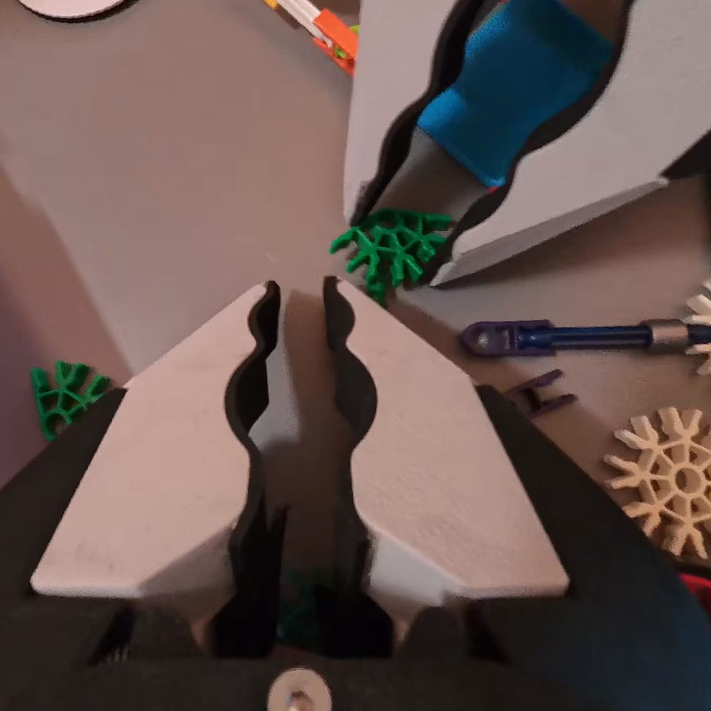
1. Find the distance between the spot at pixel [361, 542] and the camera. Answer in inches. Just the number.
2.8
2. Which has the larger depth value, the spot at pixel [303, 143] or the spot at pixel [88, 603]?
spot at pixel [303, 143]
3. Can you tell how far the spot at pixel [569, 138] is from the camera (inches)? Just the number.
4.2
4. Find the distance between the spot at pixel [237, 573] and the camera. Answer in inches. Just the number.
2.8
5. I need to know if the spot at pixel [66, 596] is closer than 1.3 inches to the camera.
no
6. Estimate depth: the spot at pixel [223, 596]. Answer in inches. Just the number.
2.8
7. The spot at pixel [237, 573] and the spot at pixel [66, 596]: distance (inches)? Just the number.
0.9
